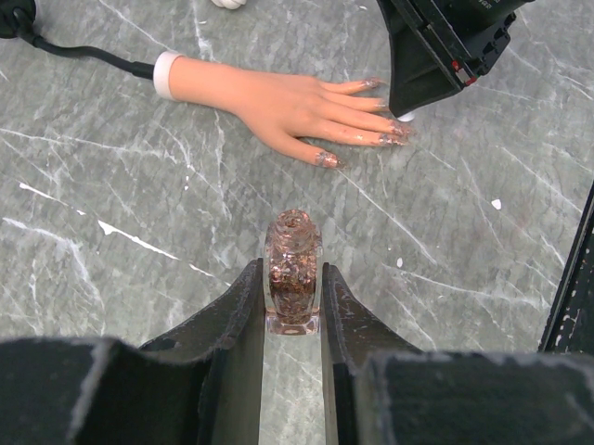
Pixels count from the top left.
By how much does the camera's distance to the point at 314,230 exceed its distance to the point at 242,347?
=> Approx. 5.8 cm
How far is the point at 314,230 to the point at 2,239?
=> Approx. 43.6 cm
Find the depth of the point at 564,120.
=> Approx. 37.7 cm
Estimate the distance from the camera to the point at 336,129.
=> Approx. 38.4 cm
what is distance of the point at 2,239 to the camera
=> Approx. 43.7 cm
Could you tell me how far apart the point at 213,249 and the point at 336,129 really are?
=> Approx. 16.8 cm
